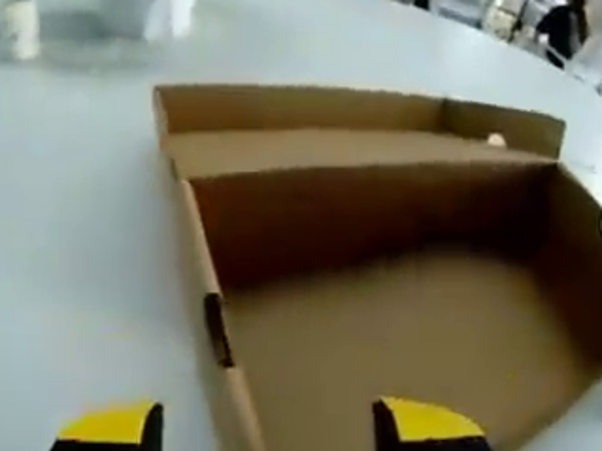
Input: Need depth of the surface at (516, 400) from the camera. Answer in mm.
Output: 215 millimetres
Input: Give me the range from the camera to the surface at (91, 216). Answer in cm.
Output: 25.3 centimetres
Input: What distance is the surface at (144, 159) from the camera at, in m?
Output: 0.304 metres
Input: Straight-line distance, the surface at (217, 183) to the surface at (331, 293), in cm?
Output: 10.9 centimetres
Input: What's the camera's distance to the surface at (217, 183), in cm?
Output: 18.0 centimetres
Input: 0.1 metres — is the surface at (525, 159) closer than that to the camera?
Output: no
